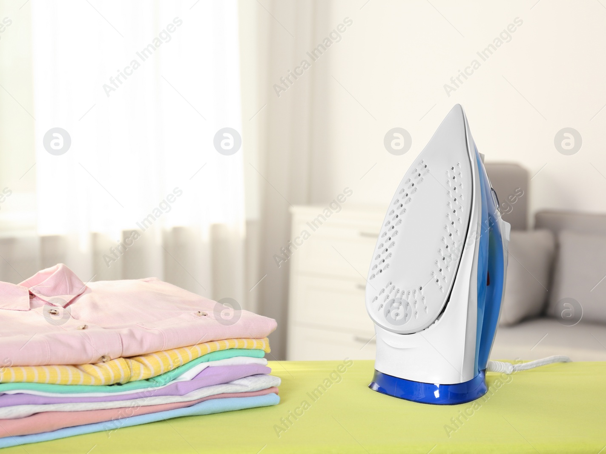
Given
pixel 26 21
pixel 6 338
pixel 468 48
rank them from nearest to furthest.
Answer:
pixel 6 338 < pixel 26 21 < pixel 468 48

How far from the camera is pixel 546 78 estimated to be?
2.50 m

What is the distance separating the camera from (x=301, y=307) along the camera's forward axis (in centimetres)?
258

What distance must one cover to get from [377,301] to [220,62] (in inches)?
78.0

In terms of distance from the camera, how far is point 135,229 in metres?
2.21

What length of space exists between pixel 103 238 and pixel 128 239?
102mm

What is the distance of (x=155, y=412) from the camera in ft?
2.08

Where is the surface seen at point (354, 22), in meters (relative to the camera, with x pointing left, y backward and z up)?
(-0.25, -2.94, 1.01)

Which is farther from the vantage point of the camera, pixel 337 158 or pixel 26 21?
pixel 337 158

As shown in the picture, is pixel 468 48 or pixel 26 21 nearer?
pixel 26 21

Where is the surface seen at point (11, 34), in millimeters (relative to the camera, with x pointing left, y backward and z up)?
(874, -1807, 577)

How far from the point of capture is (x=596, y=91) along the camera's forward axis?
2.41 metres

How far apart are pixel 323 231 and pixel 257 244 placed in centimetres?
39

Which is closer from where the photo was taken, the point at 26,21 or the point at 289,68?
the point at 26,21

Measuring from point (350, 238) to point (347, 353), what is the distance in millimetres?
477

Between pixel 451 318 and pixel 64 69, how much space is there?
168 cm

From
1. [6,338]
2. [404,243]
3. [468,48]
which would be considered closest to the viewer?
[6,338]

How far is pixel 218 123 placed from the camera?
2.48 meters

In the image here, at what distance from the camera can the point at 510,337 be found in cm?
185

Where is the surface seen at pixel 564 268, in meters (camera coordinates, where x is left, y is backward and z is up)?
(-0.94, -2.14, -0.15)

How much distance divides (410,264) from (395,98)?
2.26 meters

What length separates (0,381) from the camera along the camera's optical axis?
549 mm

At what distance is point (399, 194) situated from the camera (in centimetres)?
74
